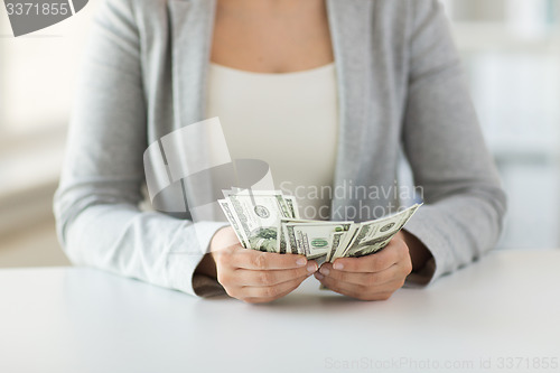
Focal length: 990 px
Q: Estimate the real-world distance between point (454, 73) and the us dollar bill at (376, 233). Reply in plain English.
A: Somewhere around 1.5 feet.
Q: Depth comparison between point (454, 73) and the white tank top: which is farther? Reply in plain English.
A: The more distant is point (454, 73).
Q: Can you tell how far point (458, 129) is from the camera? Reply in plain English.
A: Roughly 4.7 feet.
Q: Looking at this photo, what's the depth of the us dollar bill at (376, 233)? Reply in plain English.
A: I'd estimate 3.6 feet.
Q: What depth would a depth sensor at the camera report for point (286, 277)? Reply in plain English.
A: 3.7 feet or so.
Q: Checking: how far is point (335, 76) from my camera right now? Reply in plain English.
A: 4.6 feet from the camera.
